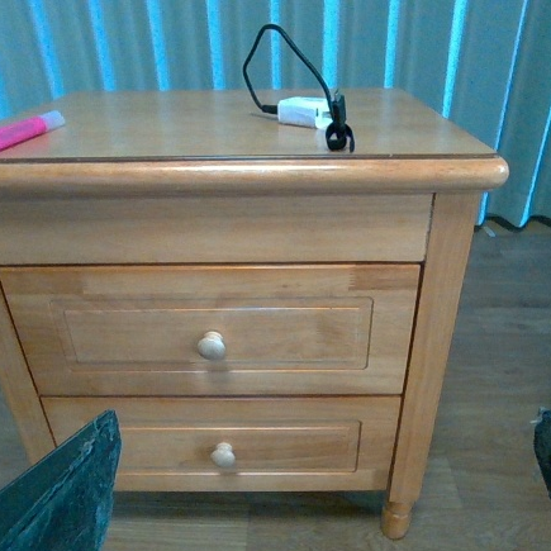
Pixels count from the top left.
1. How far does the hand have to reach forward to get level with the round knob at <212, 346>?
The round knob at <212, 346> is 30.0 cm ahead.
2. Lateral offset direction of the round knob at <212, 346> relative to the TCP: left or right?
Left.
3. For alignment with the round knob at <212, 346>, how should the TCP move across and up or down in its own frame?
It's 6.7 cm left and 18.5 cm down.
